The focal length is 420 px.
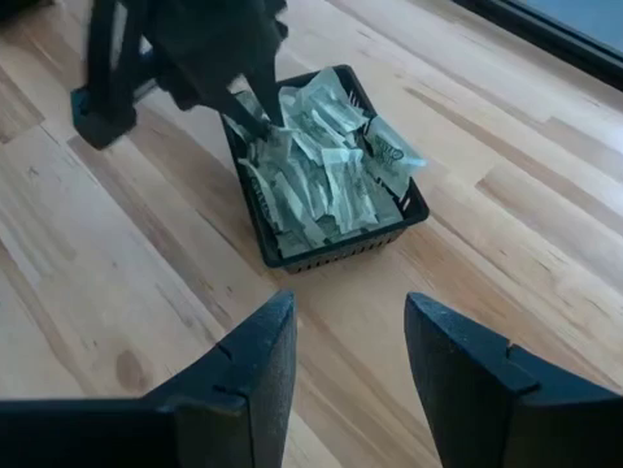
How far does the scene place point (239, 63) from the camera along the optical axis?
22.9 centimetres

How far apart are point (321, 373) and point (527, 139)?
26.8 centimetres

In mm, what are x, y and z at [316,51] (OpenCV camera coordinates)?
(5, -187, 433)

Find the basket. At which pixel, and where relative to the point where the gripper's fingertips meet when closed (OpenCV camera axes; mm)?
(404, 224), offset (49, -25, 167)

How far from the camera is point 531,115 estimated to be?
38.0 cm

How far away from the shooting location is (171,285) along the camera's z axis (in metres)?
0.318

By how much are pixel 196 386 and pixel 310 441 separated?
230 millimetres

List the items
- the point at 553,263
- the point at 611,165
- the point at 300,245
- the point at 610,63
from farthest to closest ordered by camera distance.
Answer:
the point at 610,63, the point at 611,165, the point at 553,263, the point at 300,245

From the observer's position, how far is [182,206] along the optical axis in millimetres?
351

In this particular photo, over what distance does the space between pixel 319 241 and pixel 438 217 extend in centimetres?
10.9

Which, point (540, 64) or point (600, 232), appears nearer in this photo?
point (600, 232)

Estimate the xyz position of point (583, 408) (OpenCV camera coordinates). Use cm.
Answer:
(3.0, 1.9, 4.5)

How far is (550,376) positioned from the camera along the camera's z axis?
0.209ft

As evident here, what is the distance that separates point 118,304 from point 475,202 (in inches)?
11.30

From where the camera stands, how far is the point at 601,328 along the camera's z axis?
288mm

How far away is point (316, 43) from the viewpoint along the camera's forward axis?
439 millimetres

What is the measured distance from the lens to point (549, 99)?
388 millimetres

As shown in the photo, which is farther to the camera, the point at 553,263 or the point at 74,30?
the point at 74,30
